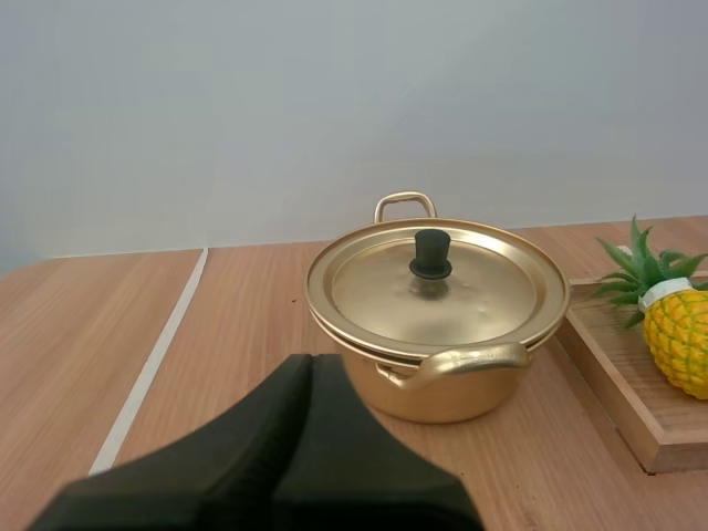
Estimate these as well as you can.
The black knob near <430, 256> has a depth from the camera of 10.7 inches.
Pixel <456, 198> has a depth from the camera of 19.0 inches.
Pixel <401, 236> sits 13.5 inches from the camera.
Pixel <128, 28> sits 14.9 inches from the camera.
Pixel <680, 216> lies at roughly 20.1 inches from the camera.
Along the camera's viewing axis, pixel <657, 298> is 11.3 inches out.
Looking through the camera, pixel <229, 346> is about 13.6 inches away.
